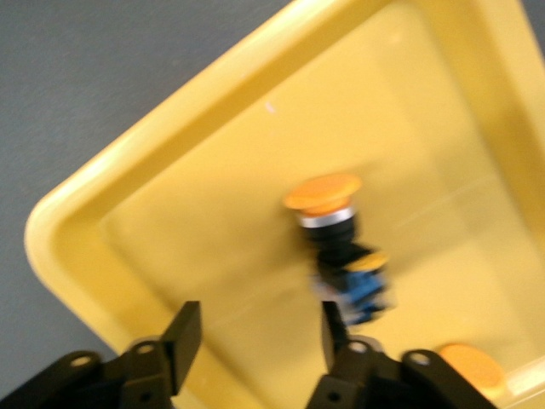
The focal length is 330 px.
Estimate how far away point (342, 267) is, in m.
0.18
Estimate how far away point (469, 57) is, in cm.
16.5
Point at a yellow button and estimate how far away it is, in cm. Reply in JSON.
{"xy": [481, 371], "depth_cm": 21.0}
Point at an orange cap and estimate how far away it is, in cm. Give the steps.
Pixel: (324, 195)
Edge pixels: (286, 206), (360, 185)
Size in the image = sqrt((360 - 286)**2 + (206 - 185)**2) = 77 px
Physical size ~ 4.2 cm
Depth = focal length * physical size / size in the image = 330 * 4.2 / 77 = 18.0 cm
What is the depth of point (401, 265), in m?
0.21
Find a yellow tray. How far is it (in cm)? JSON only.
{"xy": [417, 97], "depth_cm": 17.7}
